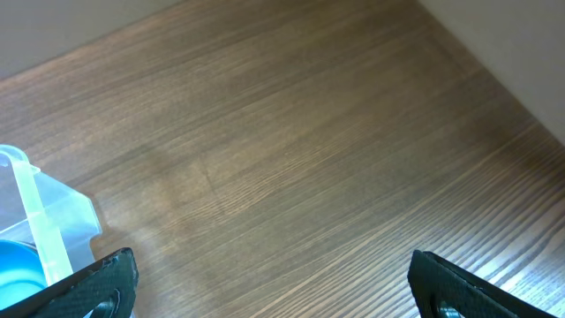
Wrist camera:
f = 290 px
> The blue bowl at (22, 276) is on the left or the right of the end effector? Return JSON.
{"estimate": "left"}
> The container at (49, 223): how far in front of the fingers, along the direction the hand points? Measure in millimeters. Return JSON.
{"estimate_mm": 139}
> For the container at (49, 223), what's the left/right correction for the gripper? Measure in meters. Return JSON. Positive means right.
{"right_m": -0.213}
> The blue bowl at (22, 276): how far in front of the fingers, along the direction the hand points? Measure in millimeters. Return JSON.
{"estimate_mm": 163}
